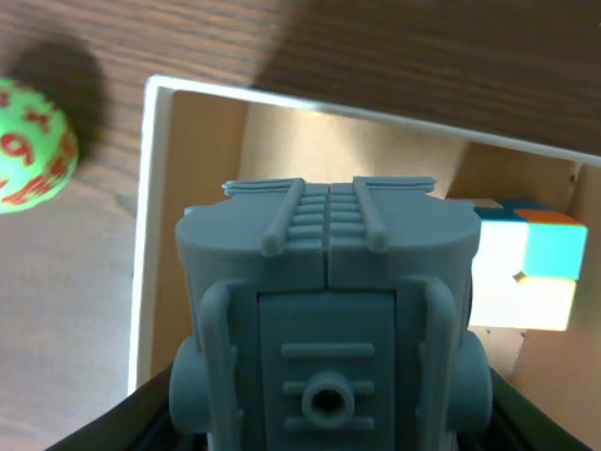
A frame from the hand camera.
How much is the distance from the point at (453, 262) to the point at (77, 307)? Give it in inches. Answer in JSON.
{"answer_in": 10.8}

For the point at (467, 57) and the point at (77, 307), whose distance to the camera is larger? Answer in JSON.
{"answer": "point at (77, 307)"}

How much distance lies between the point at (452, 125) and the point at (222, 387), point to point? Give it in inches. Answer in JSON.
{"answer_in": 7.5}

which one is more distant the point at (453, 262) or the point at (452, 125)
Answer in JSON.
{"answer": "point at (452, 125)"}

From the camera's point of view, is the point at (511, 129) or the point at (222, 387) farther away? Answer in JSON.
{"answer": "point at (511, 129)"}

